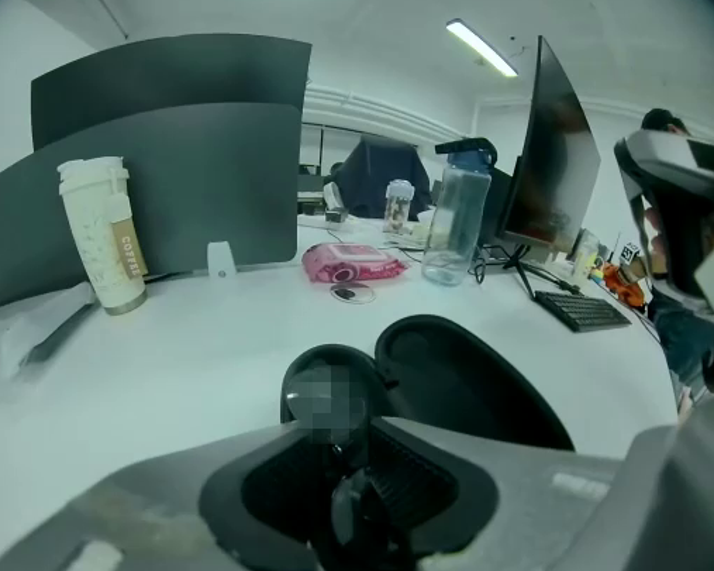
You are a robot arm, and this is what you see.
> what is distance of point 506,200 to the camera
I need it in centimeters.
approximately 29.7 centimeters
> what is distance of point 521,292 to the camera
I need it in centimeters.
approximately 41.2 centimeters
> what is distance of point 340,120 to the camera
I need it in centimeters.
approximately 263.6 centimeters
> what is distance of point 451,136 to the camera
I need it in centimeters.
approximately 291.8 centimeters
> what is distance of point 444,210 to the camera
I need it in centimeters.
approximately 34.3 centimeters
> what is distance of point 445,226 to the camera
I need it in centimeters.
approximately 34.9 centimeters
